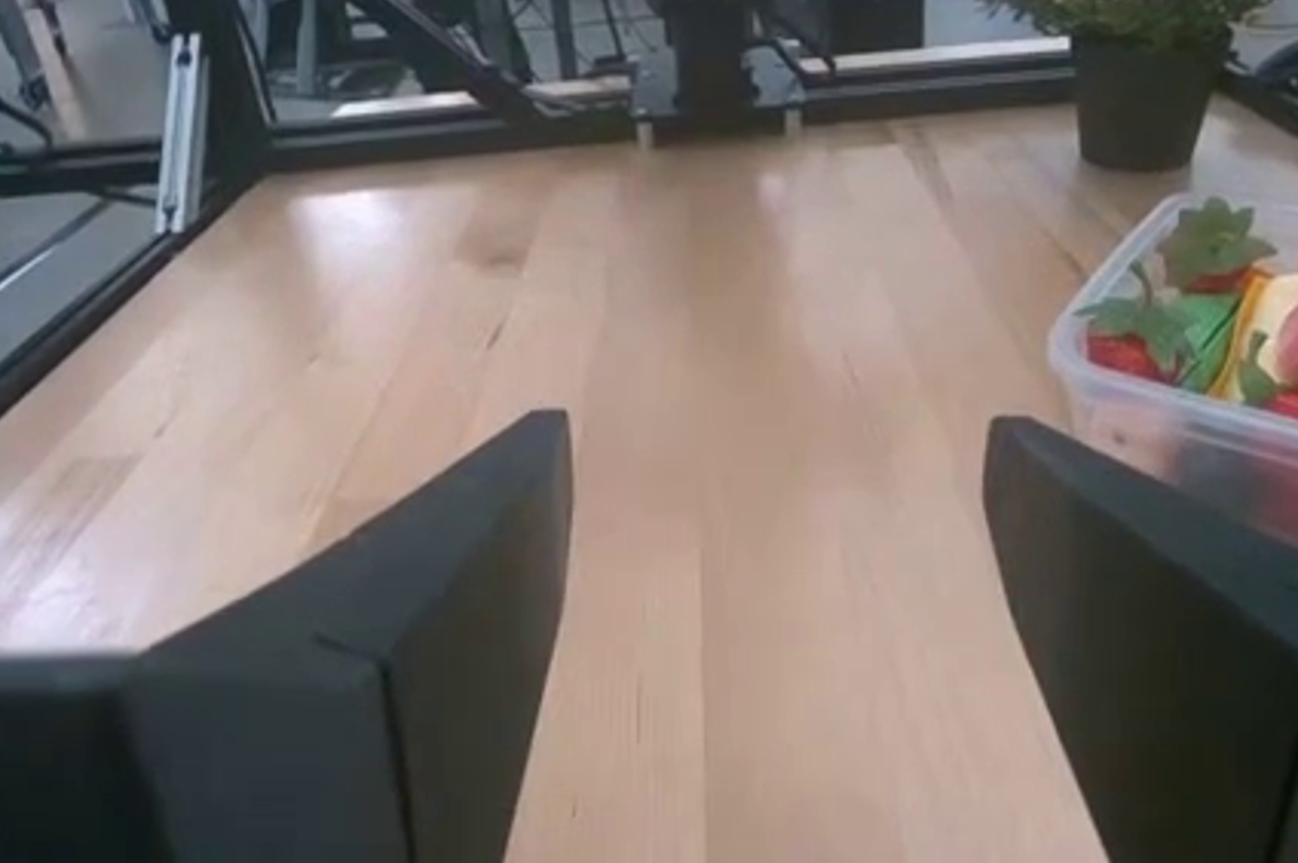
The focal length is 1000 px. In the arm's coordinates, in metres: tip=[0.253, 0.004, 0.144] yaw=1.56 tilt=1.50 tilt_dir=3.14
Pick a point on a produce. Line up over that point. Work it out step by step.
Produce: at (1293, 338)
Going straight down, the gripper lands: below the picture
Gap right in the picture ≈ 0.190 m
Gap up in the picture ≈ 0.217 m
Picture right, in the arm's axes = (cos(yaw), sin(yaw)) = (cos(1.56), sin(1.56)) = (0.011, 1.000)
Picture up, in the arm's axes = (-sin(yaw), cos(yaw)) = (-1.000, 0.011)
Move = gap right * picture right + gap up * picture up = 0.190 * (0.011, 1.000) + 0.217 * (-1.000, 0.011) = (-0.215, 0.192) m
Target = tip + move = (0.253, 0.004) + (-0.215, 0.192) = (0.038, 0.196) m
Distance to move = sqrt((-0.215)^2 + 0.192^2) = 0.288 m
Lined up before moving (within 0.02 m)? 0.288 >= 0.02, so no
